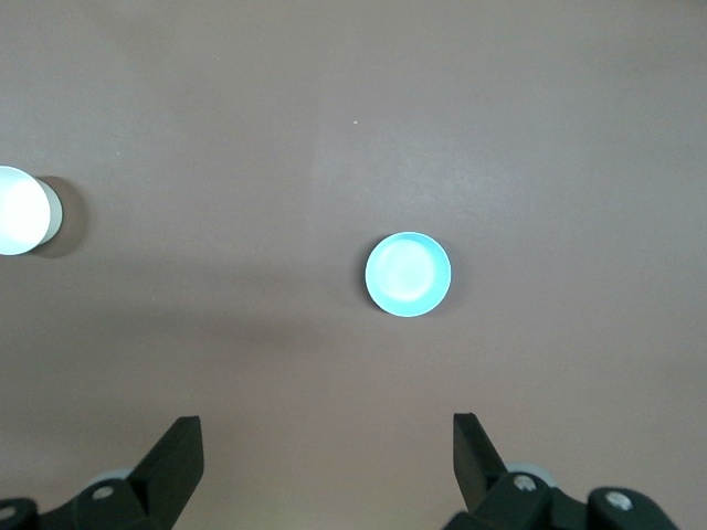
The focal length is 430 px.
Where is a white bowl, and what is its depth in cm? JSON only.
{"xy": [20, 210], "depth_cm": 58.3}
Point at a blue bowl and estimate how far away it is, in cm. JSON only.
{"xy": [408, 275], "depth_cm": 63.0}
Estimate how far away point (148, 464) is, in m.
0.12
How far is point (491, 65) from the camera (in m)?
0.60
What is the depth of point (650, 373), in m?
0.66
